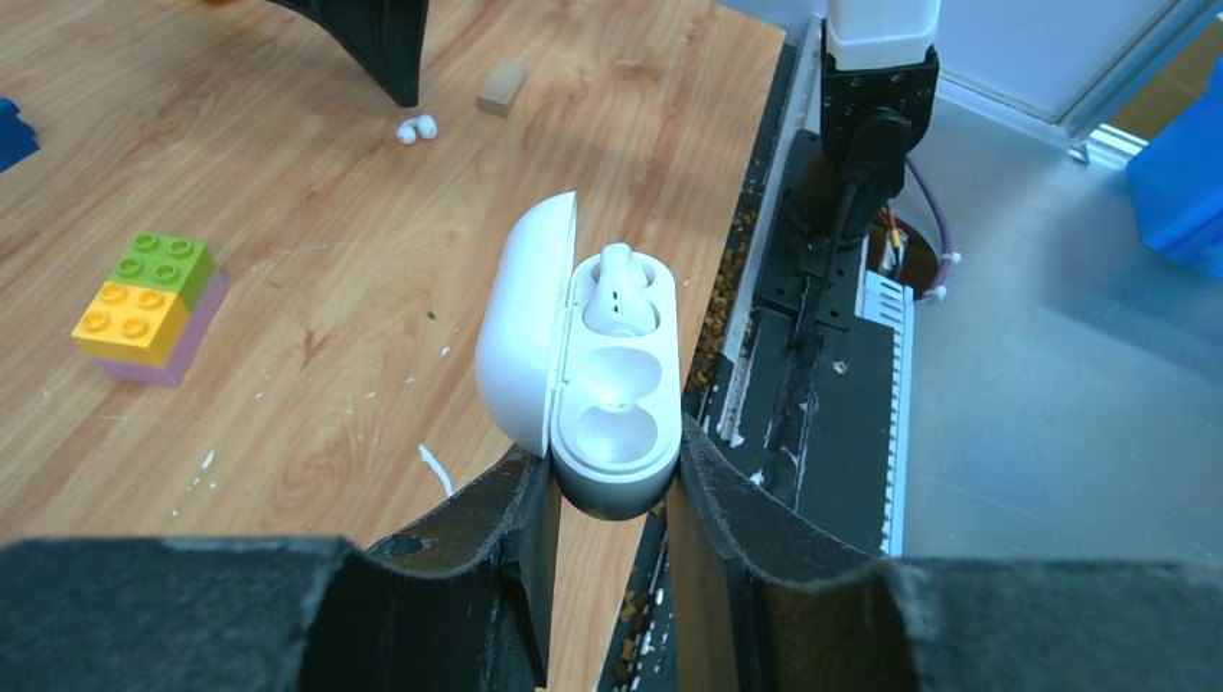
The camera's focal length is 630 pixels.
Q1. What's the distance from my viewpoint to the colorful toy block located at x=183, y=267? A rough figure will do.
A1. 12 in

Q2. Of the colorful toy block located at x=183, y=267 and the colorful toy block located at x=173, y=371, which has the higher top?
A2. the colorful toy block located at x=183, y=267

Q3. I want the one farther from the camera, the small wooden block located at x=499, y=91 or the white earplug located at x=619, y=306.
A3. the small wooden block

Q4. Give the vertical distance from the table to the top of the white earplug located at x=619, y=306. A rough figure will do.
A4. 9 in

